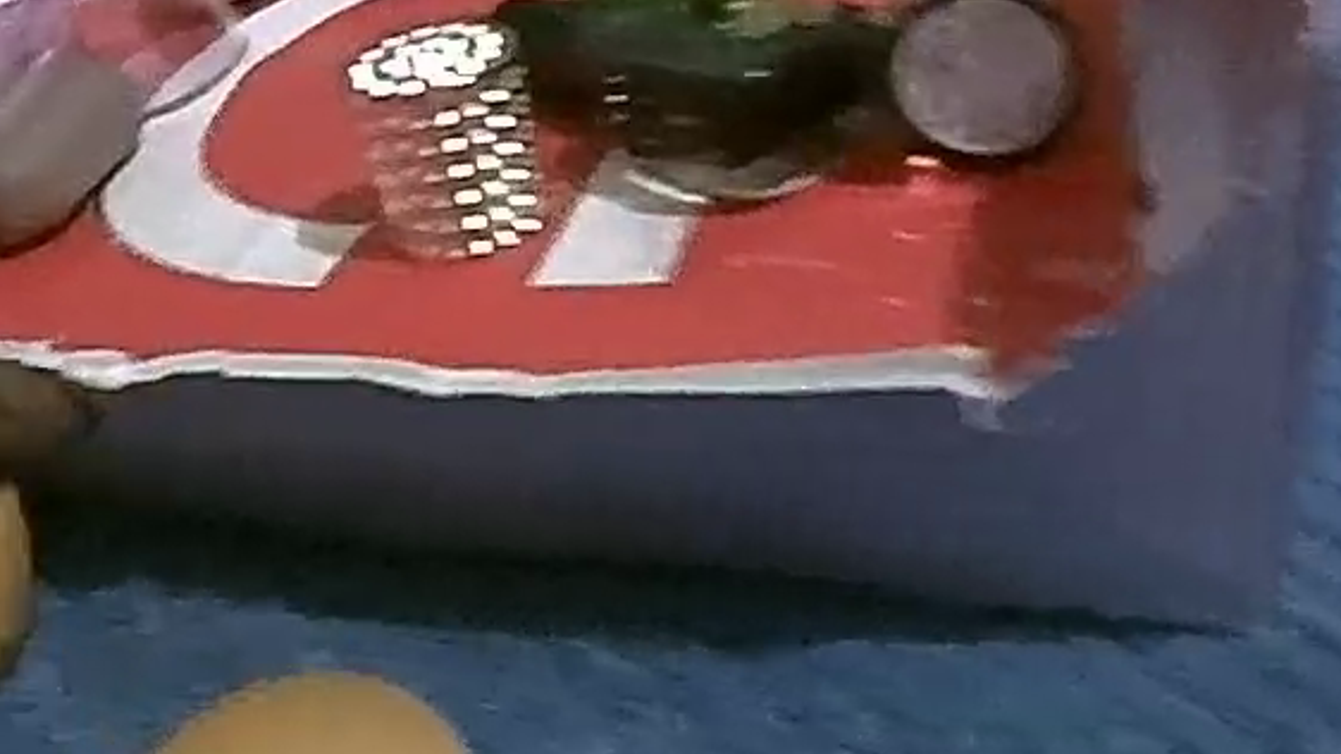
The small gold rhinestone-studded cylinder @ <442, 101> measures 2.6 cm across.
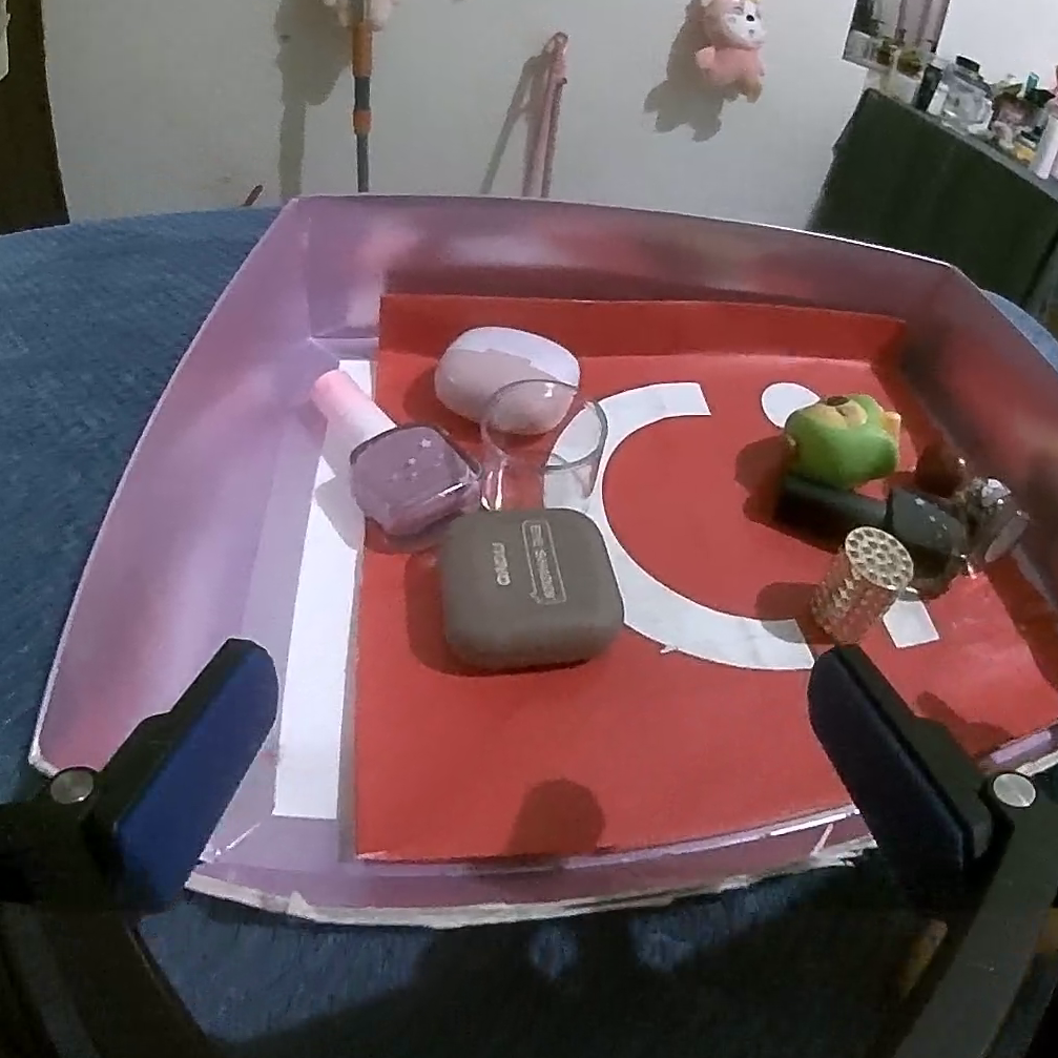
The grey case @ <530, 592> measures 4.8 cm across.
